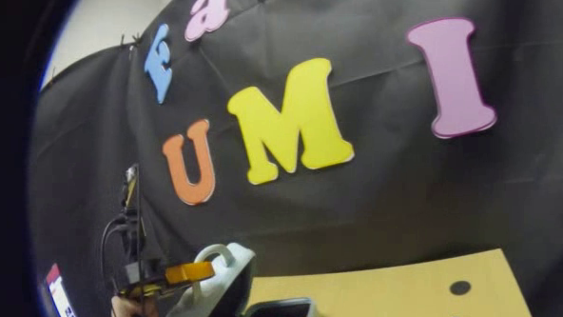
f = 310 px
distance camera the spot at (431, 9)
61.5 cm
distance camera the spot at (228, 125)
100.1 cm
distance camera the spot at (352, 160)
77.8 cm
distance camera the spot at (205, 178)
109.9 cm
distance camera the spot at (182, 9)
111.6 cm
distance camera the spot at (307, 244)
90.4 cm
